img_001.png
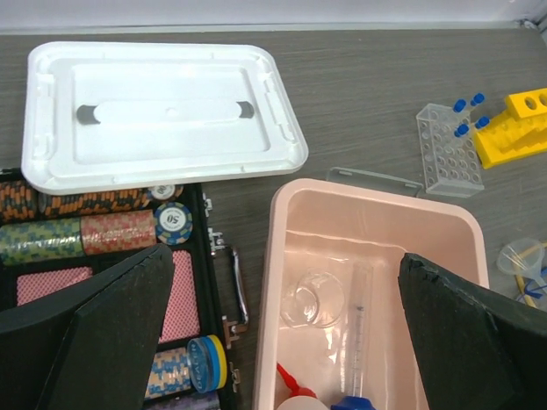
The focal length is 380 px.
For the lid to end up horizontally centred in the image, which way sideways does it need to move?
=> Right
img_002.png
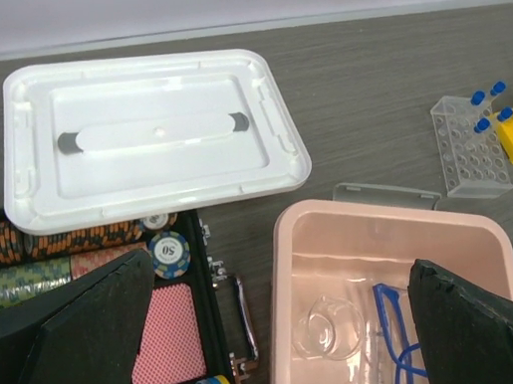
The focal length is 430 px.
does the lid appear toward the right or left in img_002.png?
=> Left
